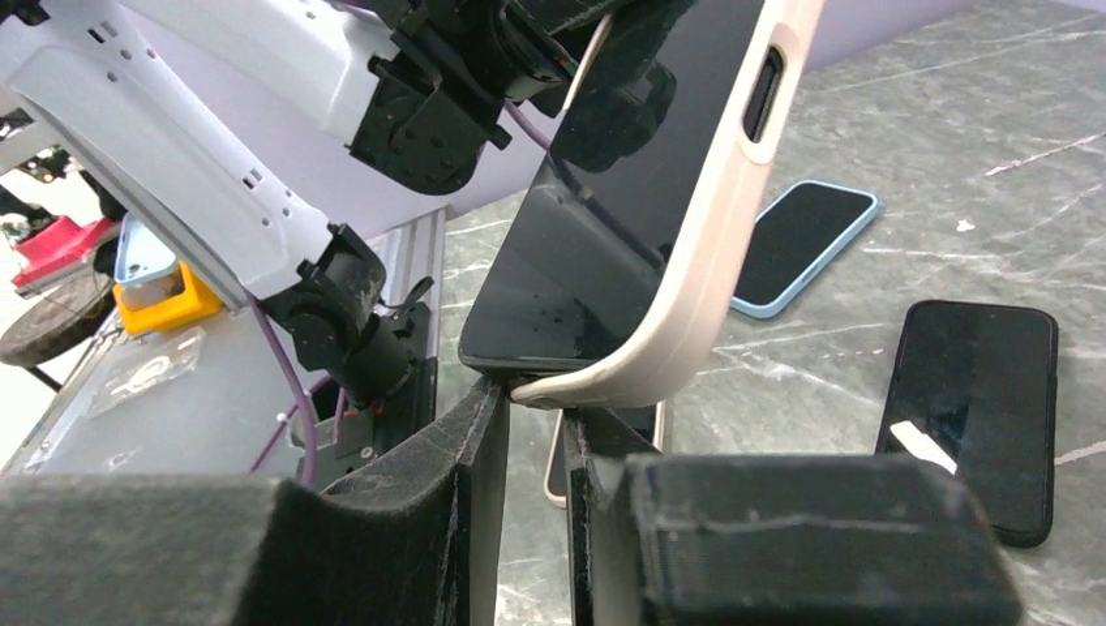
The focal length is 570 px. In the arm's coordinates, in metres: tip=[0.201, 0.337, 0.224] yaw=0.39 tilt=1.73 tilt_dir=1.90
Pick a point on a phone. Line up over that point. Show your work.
Phone: at (969, 411)
Spot straight below the gripper: (541, 381)
Gap right in the picture ≈ 0.169 m
Gap up in the picture ≈ 0.097 m (as if seen from straight overhead; perspective puts the point's pixel below the landing spot)
Picture right, in the arm's axes = (cos(yaw), sin(yaw)) = (cos(0.39), sin(0.39)) = (0.925, 0.380)
Picture up, in the arm's axes = (-sin(yaw), cos(yaw)) = (-0.380, 0.925)
Move = gap right · picture right + gap up · picture up = 0.169 · (0.925, 0.380) + 0.097 · (-0.380, 0.925) = (0.119, 0.154) m
New position = tip + move = (0.201, 0.337) + (0.119, 0.154) = (0.320, 0.491) m
Length of the move = √(0.119² + 0.154²) = 0.195 m
Lined up before moving (within 0.02 m)? 0.195 ≥ 0.02, so no
